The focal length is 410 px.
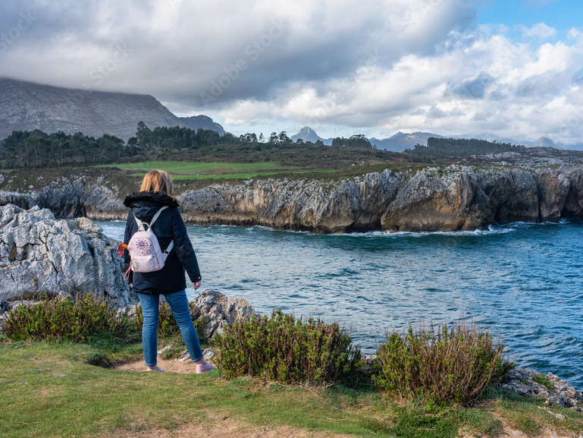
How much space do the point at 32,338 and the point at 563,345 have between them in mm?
16362

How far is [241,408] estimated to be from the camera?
5.43m

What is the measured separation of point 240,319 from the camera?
7.56m

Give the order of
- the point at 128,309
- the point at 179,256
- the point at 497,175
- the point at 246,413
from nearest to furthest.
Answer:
the point at 246,413 → the point at 179,256 → the point at 128,309 → the point at 497,175

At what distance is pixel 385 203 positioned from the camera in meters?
47.0

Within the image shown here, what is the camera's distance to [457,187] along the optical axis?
44.7m

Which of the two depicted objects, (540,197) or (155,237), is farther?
(540,197)

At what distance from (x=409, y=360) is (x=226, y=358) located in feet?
9.41

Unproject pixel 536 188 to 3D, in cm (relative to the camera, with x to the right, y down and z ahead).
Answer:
(3149, -391, 5298)

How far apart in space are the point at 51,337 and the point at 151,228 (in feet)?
14.4

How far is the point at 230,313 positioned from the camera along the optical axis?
33.1ft

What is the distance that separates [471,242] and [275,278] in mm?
21647

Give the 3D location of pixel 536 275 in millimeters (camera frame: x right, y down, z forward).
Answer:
(15064, 3495, 25396)

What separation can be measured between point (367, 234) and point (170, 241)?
39.0 m

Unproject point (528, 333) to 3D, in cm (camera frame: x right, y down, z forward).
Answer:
(905, 437, 1577)

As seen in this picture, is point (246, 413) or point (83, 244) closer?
point (246, 413)

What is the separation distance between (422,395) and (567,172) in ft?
204

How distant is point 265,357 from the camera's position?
665 cm

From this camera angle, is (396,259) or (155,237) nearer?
(155,237)

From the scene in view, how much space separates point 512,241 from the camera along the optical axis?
38.6 meters

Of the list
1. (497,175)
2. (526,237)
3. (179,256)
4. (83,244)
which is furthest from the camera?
(497,175)

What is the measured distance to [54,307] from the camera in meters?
9.09

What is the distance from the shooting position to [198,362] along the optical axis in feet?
23.1
